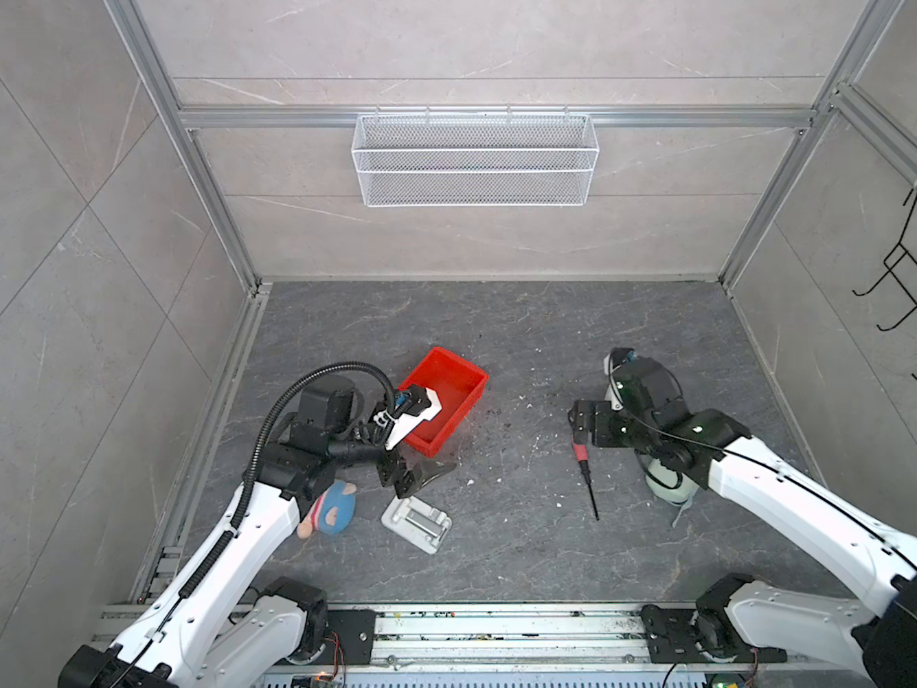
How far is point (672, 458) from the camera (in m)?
0.58
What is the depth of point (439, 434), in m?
0.90
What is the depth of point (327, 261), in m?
1.24
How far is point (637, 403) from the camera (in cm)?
64.3
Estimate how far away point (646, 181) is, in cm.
107.1
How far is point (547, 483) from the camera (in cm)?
90.8
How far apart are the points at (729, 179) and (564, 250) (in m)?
0.38
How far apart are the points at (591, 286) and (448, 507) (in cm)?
63.5
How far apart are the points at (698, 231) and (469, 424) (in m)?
0.71
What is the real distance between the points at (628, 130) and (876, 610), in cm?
83.4
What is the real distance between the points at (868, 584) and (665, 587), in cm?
41.9
